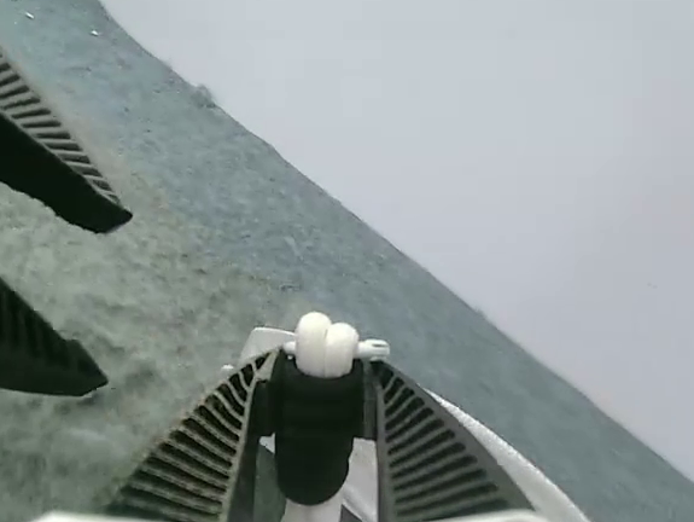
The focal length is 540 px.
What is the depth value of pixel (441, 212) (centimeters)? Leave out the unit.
58.6

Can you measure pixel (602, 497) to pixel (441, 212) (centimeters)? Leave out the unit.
30.3

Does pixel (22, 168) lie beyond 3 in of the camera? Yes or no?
Yes

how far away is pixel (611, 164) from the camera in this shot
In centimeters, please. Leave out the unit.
47.5

